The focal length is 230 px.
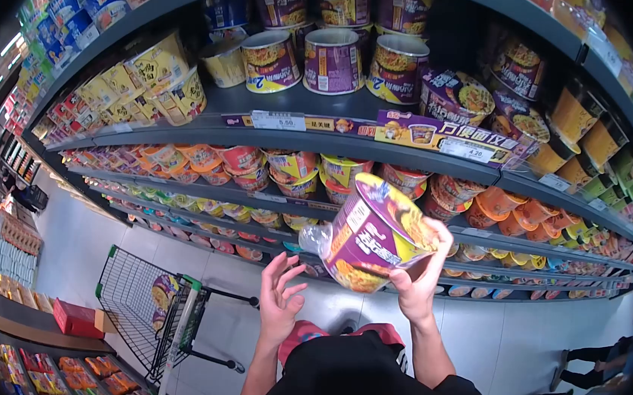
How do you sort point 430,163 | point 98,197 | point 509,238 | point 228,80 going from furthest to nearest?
point 98,197
point 509,238
point 228,80
point 430,163

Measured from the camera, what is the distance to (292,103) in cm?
51.8

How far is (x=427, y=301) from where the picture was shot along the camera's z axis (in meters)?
0.28

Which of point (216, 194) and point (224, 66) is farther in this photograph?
point (216, 194)

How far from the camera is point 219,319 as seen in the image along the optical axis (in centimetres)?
141.2

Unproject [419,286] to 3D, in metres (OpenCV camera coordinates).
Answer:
(0.140, 0.118, 0.275)

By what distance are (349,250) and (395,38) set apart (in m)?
0.47

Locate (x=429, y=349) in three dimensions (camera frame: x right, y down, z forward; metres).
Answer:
(0.190, 0.248, 0.293)

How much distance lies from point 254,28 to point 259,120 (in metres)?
0.39

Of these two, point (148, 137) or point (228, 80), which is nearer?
point (228, 80)

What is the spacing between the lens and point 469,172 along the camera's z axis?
17.08 inches

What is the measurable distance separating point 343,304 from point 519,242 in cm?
110.0

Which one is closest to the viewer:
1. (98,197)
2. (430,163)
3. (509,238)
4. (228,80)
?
(430,163)

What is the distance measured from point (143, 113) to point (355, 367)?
75.4 cm

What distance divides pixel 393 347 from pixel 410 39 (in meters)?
0.73

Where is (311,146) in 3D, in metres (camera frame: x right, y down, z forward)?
(-0.009, -0.099, 0.445)

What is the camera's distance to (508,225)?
1.686 feet

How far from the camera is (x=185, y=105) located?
0.41m

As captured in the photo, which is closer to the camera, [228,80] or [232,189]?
[228,80]

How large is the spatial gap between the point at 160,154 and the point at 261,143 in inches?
13.91

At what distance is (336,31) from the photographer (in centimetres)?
43.8

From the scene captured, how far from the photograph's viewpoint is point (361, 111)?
1.574ft

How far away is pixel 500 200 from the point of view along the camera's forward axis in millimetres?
434
